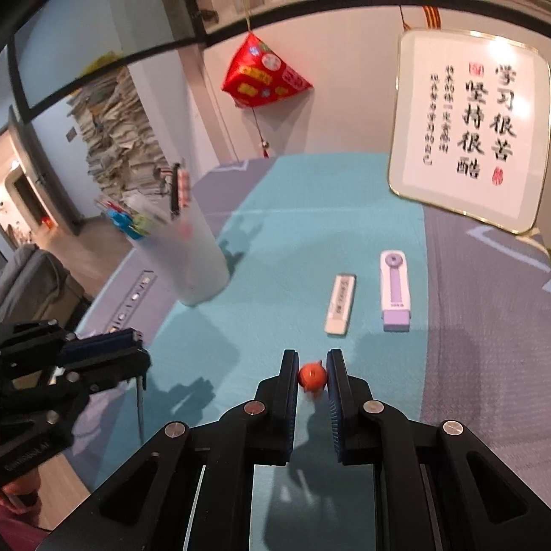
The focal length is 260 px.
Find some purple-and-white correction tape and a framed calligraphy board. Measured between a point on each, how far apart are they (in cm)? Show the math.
Purple-and-white correction tape: pixel (394, 293), depth ≈ 19.9 cm
Framed calligraphy board: pixel (471, 127), depth ≈ 21.0 cm
Difference across the image ≈ 21.6 cm
Depth difference = 21.0 − 19.9 = 1.1 cm
Straight-line distance = √(difference across the image² + depth difference²) = √(21.6² + 1.1²) = 21.6 cm
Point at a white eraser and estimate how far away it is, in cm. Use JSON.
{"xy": [340, 303], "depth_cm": 20.8}
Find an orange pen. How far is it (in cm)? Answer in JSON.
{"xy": [312, 376], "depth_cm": 11.0}
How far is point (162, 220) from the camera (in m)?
0.180
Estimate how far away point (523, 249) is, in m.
0.213
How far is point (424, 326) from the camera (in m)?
0.190
